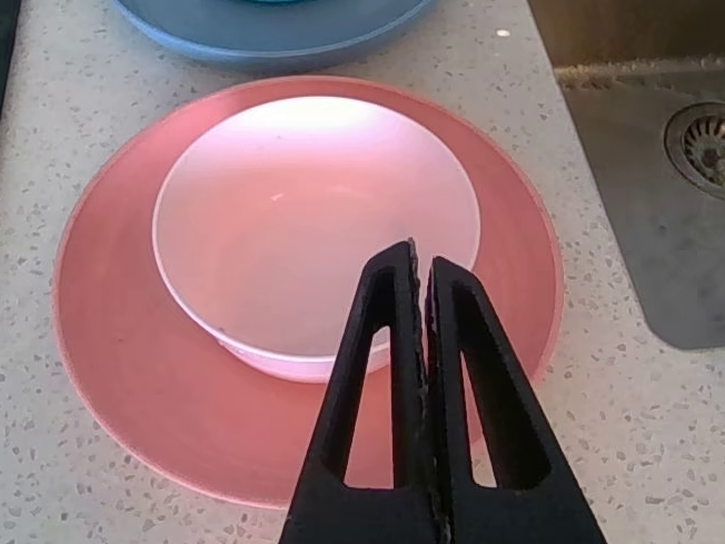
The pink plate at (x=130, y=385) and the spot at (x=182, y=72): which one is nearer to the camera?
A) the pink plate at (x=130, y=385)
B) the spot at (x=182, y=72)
A
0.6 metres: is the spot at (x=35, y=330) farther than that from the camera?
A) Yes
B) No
B
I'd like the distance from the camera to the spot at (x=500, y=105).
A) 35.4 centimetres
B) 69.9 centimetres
A
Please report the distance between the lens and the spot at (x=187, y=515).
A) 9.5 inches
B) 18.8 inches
A
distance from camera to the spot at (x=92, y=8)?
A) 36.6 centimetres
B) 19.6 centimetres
A
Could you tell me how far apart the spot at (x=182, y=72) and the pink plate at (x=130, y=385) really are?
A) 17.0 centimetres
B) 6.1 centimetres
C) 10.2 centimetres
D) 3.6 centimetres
A
